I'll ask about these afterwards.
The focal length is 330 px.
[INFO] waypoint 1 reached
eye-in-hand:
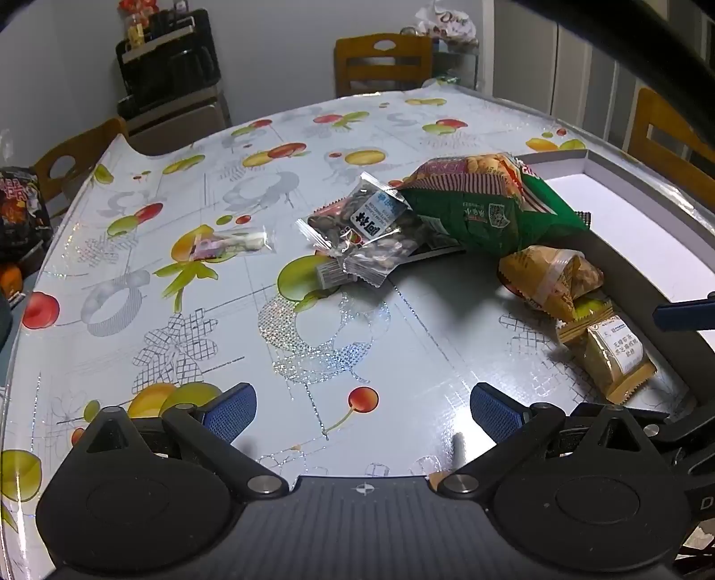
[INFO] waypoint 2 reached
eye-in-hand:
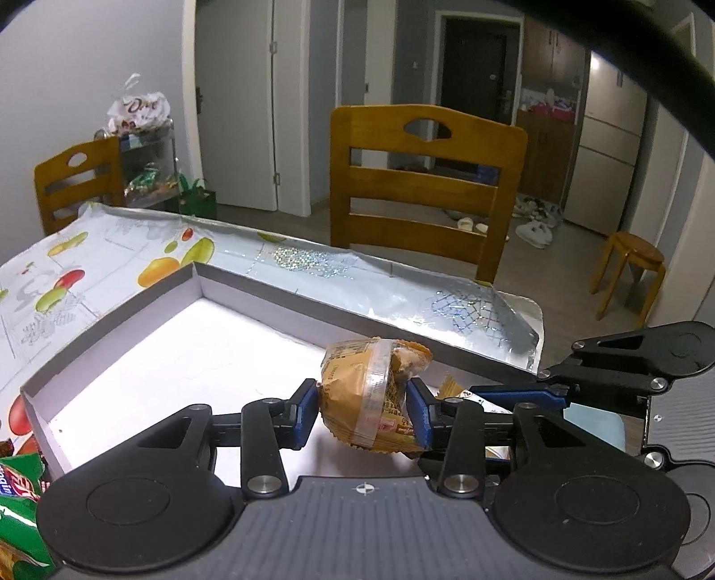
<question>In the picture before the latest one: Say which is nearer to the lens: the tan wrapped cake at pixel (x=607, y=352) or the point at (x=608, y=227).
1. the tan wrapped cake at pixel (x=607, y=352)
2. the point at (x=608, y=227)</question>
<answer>1. the tan wrapped cake at pixel (x=607, y=352)</answer>
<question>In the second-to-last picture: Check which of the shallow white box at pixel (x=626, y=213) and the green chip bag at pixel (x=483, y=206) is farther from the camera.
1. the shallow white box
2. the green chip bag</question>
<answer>1. the shallow white box</answer>
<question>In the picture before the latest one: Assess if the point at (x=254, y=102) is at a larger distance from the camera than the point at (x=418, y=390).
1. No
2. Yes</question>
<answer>2. Yes</answer>
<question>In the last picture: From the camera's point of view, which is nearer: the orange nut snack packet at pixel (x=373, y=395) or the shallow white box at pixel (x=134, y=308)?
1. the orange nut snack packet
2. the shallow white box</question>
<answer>1. the orange nut snack packet</answer>
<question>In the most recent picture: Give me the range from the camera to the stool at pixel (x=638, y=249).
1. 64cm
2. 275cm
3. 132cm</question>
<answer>3. 132cm</answer>
